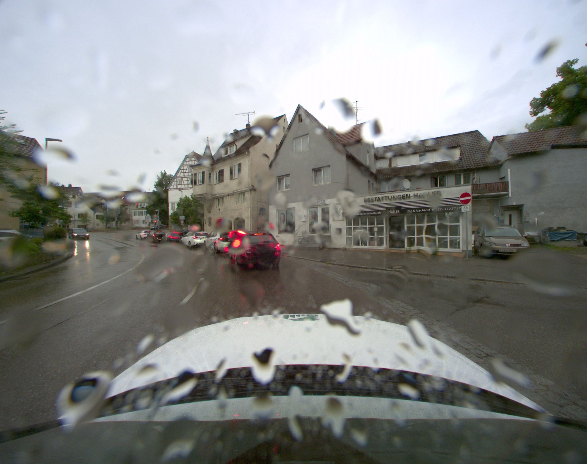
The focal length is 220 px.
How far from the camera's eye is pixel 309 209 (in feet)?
58.9

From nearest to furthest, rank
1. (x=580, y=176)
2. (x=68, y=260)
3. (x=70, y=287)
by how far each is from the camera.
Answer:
(x=70, y=287) < (x=68, y=260) < (x=580, y=176)

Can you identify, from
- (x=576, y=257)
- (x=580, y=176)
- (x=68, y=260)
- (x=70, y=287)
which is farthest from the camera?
(x=580, y=176)

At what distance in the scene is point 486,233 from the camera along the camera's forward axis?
12.4 m

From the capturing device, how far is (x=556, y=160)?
16.7 meters

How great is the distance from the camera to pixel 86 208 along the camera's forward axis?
64.7 m

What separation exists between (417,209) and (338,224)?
528cm

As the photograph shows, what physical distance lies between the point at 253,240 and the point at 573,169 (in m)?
24.1

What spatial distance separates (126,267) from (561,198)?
28839mm

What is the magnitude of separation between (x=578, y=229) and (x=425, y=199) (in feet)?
45.0

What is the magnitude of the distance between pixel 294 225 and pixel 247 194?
7.01m

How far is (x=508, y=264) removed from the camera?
9.32m

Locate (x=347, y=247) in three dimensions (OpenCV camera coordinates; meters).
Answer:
(3.44, 1.18, 15.23)

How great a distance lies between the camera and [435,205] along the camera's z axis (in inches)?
494

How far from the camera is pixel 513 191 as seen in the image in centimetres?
1796

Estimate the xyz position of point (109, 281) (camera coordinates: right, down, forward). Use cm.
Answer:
(-626, 166, 729)

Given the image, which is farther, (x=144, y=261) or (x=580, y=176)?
(x=580, y=176)

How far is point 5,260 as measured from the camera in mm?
8715

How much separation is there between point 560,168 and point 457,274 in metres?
18.4

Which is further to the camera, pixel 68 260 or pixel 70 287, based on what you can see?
pixel 68 260

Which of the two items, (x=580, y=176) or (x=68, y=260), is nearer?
(x=68, y=260)

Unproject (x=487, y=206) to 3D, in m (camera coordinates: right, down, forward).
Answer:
(16.99, -2.13, 19.62)

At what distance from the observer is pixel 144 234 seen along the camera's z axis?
110 feet
